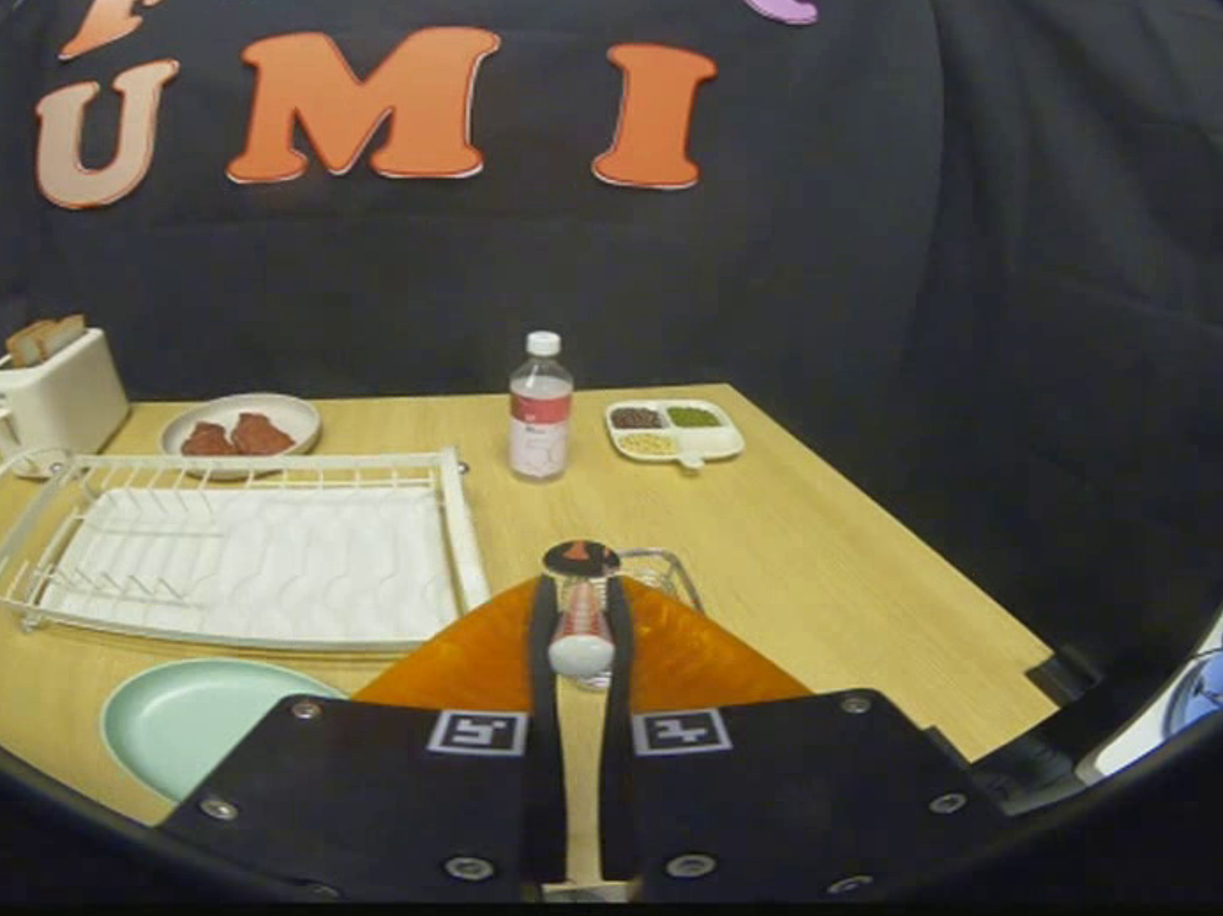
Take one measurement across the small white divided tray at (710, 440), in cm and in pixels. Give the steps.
True span ≈ 16.9 cm
Edges: (607, 430), (738, 430)
Span in the image = 738 - 607 = 131 px
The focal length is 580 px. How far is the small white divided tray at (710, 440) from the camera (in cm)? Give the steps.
Distance from the camera = focal length * true span / span in the image = 580 * 16.9 / 131 = 74.8 cm
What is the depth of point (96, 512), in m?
0.437
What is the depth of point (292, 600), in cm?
39.6
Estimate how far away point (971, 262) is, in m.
0.788
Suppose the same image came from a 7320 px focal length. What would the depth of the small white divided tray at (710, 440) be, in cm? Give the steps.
Distance from the camera = focal length * true span / span in the image = 7320 * 16.9 / 131 = 944.3 cm
